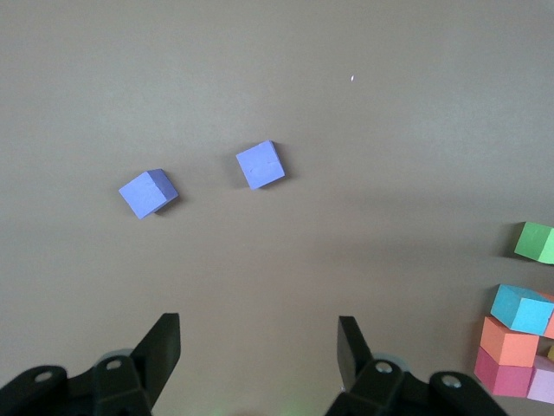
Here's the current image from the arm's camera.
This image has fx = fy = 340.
**Suppose you tipped the photo onto its side so its top edge faced right. Which of the light blue cube near (151, 190) or the orange cube near (512, 348) would sit nearer the right edge? Format: JSON**
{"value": "the light blue cube"}

**To blur out the light blue cube near (151, 190) for privacy, which half of the image can stay sharp, left or right? Format: JSON**
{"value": "right"}

**Is it wrong to say that the orange cube near (512, 348) sits right of the light blue cube near (151, 190) from the camera's point of view? Format: JSON**
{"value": "no"}

**If objects in the photo were listed from top to bottom, which of the orange cube near (512, 348) or the green block near (535, 243) would come later? Format: JSON**
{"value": "the orange cube"}

